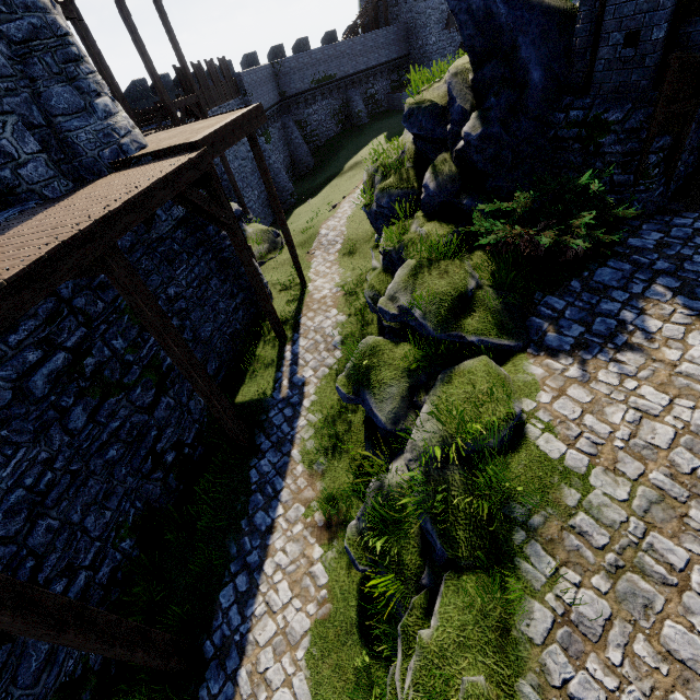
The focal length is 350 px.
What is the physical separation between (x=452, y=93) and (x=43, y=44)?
8891 mm

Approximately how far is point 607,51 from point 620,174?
2.17 metres

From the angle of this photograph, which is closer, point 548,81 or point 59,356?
point 59,356

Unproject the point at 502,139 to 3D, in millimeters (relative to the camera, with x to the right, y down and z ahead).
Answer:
(3302, -4556, 7574)

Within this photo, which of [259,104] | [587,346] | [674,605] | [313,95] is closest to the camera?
[674,605]

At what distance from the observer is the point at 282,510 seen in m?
7.38

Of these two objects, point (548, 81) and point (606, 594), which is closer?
point (606, 594)

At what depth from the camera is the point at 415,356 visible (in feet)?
22.9

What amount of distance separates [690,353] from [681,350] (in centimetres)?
10

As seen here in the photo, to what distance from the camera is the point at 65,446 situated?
20.7 feet

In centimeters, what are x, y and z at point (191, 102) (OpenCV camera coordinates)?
(-754, -1181, 1669)

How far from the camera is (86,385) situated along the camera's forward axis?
6.91 m

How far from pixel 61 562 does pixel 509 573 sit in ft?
22.6

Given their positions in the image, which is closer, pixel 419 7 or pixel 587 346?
pixel 587 346

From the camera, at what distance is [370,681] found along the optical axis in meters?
5.08

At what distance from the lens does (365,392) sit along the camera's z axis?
7086 mm

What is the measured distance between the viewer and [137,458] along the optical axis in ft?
24.4

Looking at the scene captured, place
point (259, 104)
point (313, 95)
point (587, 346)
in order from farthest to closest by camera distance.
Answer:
point (313, 95)
point (259, 104)
point (587, 346)

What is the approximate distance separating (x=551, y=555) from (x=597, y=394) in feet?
7.81

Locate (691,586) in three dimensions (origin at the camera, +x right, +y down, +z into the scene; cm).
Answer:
(352, 244, 360)

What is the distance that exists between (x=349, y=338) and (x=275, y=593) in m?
6.55

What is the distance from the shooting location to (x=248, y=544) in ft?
23.0

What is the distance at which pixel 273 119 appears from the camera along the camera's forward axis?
1182 inches
